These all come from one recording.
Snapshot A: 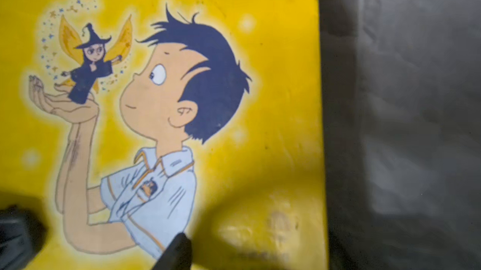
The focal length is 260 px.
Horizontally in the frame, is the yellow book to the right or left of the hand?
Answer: Left.
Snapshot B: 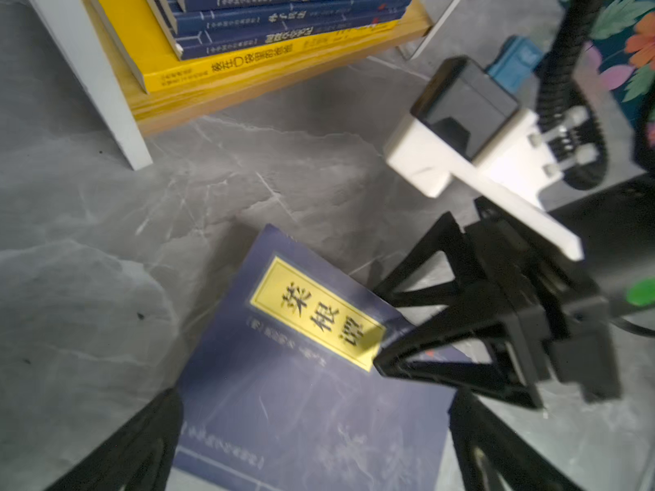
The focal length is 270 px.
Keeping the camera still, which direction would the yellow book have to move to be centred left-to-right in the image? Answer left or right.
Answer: Right.
